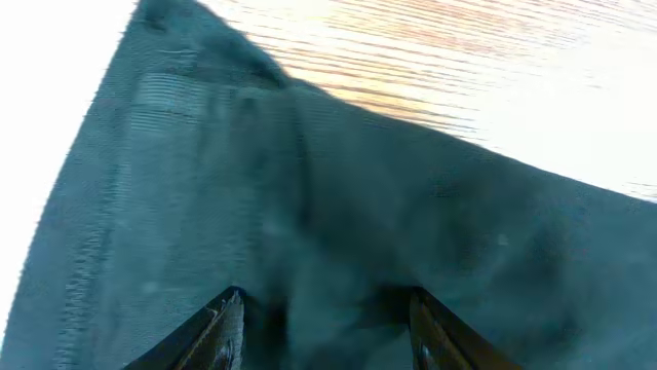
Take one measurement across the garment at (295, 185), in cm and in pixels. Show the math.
Actual size ~ 17.0 cm
Edge pixels: (54, 185), (588, 185)
Size in pixels = 588 - 54 = 534 px
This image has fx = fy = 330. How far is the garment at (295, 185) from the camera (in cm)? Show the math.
Depth = focal length * actual size / size in pixels = 330 * 17.0 / 534 = 10.5 cm
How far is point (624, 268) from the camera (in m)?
0.12
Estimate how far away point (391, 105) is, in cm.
10.9
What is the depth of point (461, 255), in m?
0.10
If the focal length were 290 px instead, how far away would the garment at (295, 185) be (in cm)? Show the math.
Depth = focal length * actual size / size in pixels = 290 * 17.0 / 534 = 9.2 cm
